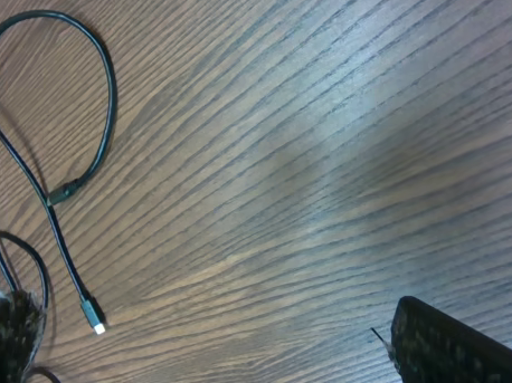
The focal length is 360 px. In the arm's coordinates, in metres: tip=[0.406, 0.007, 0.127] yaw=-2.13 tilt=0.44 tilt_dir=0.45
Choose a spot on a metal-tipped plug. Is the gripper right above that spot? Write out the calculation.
Metal-tipped plug: at (94, 314)
Going straight down, the gripper lands at: (303, 197)
Gap right in the picture ~ -0.167 m
Gap up in the picture ~ -0.118 m
Picture right, in the arm's axes = (cos(yaw), sin(yaw)) = (cos(-2.13), sin(-2.13)) = (-0.531, -0.848)
Picture up, in the arm's axes = (-sin(yaw), cos(yaw)) = (0.848, -0.531)
Move = gap right * picture right + gap up * picture up = -0.167 * (-0.531, -0.848) + (-0.118) * (0.848, -0.531) = (-0.011, 0.204) m
New position = tip + move = (0.406, 0.007) + (-0.011, 0.204) = (0.395, 0.211) m
Distance to move = sqrt((-0.011)**2 + 0.204**2) = 0.204 m
Lined up (within 0.02 m)? 0.204 >= 0.02, so no
